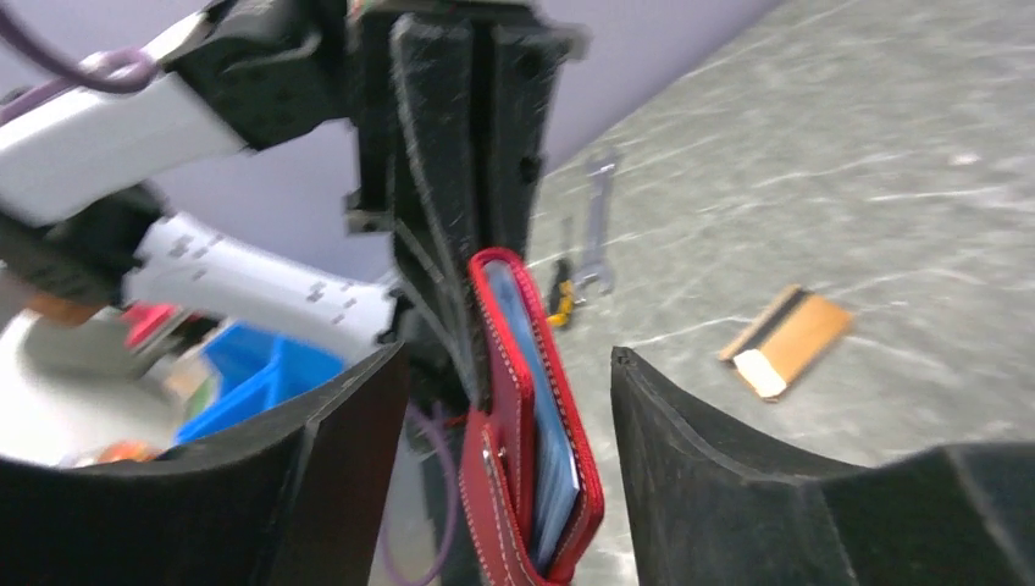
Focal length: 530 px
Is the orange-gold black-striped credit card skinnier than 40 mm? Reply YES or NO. NO.
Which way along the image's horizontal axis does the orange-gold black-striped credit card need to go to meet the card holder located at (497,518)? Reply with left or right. Left.
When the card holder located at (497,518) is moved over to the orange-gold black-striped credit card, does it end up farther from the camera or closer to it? Farther.
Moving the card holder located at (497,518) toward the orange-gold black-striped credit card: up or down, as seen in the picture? Up.
